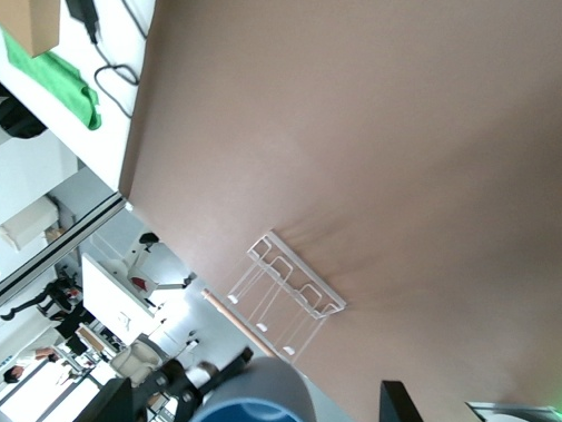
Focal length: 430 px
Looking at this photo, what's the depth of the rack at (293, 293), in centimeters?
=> about 100.6 cm
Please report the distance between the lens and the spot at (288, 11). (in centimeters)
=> about 54.0 cm
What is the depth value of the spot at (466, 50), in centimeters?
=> about 43.6 cm
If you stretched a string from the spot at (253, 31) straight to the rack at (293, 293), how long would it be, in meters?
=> about 0.603 m
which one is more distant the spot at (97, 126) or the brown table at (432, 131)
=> the spot at (97, 126)
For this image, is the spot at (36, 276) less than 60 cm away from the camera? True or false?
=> false
